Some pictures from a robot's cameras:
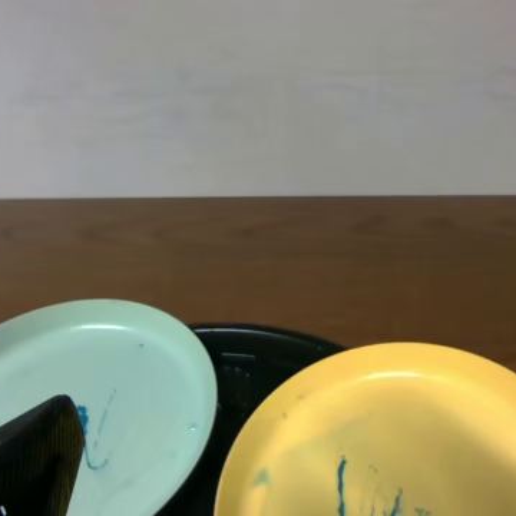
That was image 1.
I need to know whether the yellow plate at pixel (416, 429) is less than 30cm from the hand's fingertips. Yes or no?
yes
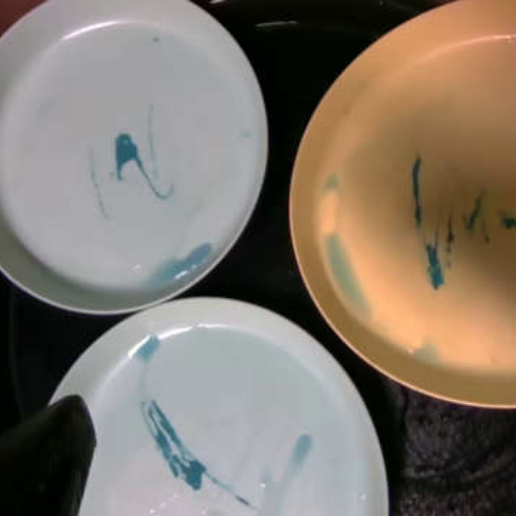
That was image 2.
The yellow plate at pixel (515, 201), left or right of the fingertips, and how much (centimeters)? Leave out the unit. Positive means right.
10.2
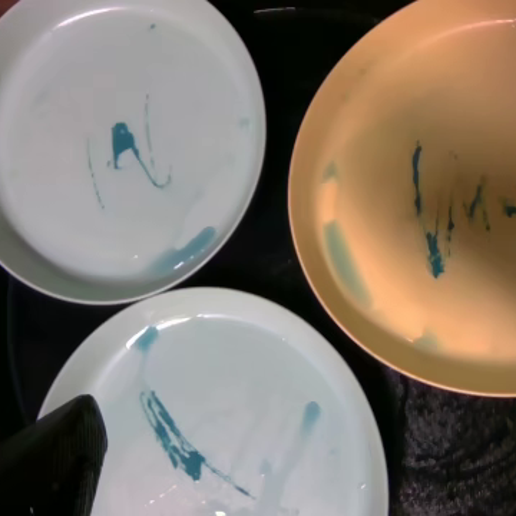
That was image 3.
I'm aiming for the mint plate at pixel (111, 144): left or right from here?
left
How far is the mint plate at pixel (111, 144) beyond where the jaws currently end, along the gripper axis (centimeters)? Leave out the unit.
20.6
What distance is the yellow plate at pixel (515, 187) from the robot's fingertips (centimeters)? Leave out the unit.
17.1
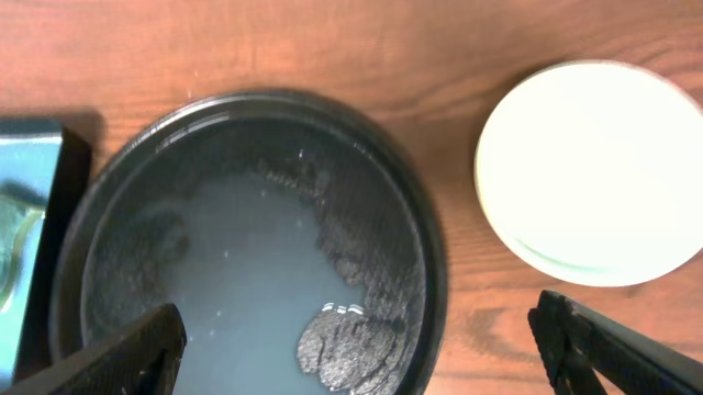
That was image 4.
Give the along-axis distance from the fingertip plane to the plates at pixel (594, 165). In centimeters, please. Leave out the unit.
22.8
